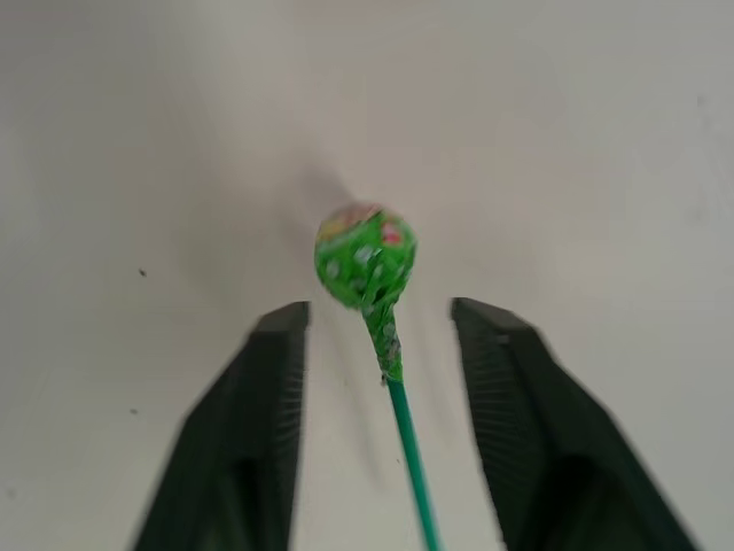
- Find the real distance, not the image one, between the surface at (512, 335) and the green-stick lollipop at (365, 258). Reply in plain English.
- Around 1.3 inches.
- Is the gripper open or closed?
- It's open
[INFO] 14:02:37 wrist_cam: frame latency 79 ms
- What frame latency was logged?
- 79 ms
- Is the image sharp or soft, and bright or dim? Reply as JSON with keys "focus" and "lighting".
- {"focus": "soft", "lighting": "dim"}
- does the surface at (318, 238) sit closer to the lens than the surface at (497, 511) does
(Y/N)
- N
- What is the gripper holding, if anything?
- It doesn't appear to be holding anything.
